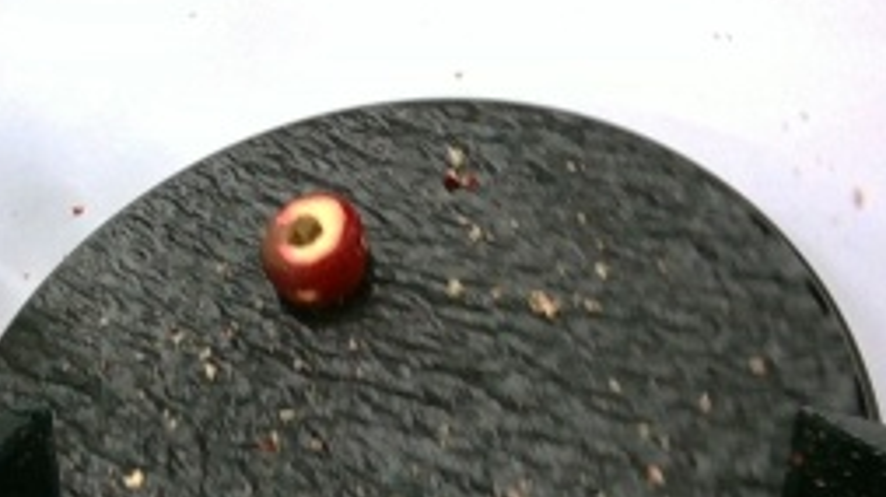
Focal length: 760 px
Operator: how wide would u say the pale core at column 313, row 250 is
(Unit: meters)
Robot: 0.027
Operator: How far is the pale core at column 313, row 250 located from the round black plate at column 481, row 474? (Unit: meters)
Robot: 0.071
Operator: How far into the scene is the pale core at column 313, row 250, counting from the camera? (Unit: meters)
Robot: 0.196
